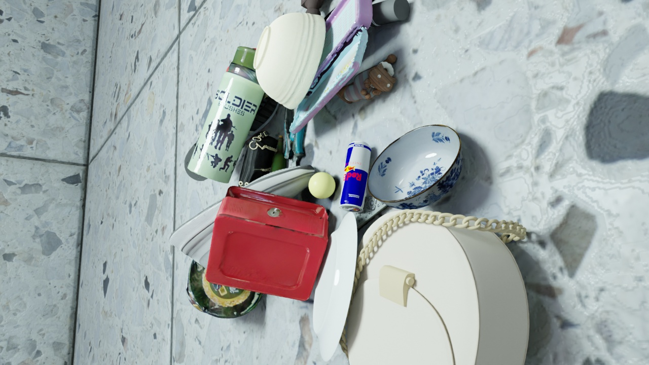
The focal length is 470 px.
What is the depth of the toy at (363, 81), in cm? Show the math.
Opposite edges: (337, 95), (397, 58)
True size across the view: about 9.6 cm
Apparent size = sqrt((397 - 337)^2 + (95 - 58)^2) = 70 px
Depth = focal length * true size / apparent size = 470 * 9.6 / 70 = 64.5 cm
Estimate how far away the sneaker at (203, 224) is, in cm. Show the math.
Opposite edges: (192, 259), (311, 166)
True size across the view: about 24.5 cm
Apparent size = sqrt((311 - 192)^2 + (259 - 166)^2) = 151 px
Depth = focal length * true size / apparent size = 470 * 24.5 / 151 = 76.3 cm
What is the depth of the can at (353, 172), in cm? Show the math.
Opposite edges: (360, 141), (350, 211)
True size across the view: about 9.5 cm
Apparent size = sqrt((360 - 350)^2 + (211 - 141)^2) = 71 px
Depth = focal length * true size / apparent size = 470 * 9.5 / 71 = 62.9 cm
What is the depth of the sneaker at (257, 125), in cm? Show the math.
Opposite edges: (186, 173), (271, 98)
True size across the view: about 21.9 cm
Apparent size = sqrt((271 - 186)^2 + (173 - 98)^2) = 113 px
Depth = focal length * true size / apparent size = 470 * 21.9 / 113 = 91.1 cm
